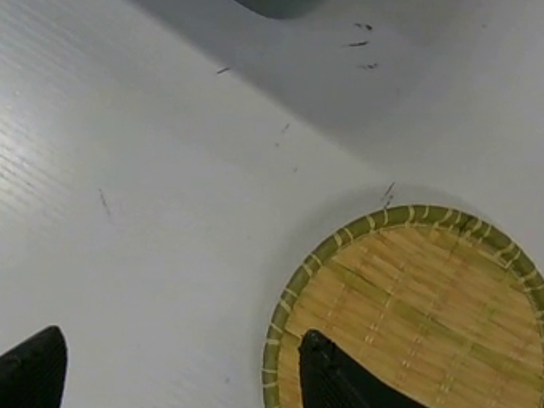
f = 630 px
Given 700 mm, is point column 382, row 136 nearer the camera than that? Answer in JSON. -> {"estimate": true}
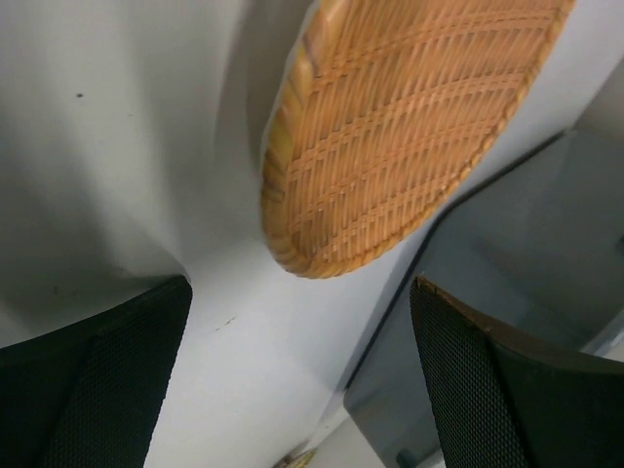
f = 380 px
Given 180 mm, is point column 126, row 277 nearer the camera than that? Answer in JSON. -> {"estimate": true}
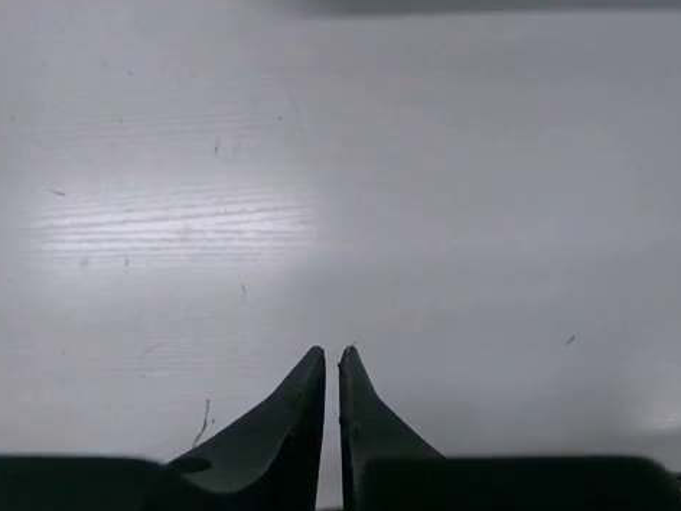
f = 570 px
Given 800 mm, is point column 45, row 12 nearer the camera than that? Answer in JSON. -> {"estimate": true}
